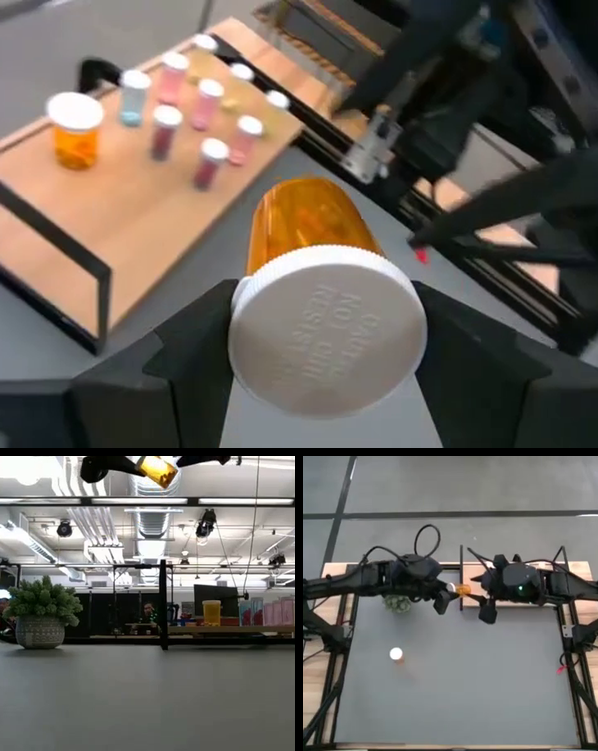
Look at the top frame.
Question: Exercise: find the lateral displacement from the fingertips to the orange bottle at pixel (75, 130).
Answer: 0.200 meters left

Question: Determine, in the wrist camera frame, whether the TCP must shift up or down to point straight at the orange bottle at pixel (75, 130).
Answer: up

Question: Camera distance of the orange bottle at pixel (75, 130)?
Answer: about 0.361 meters

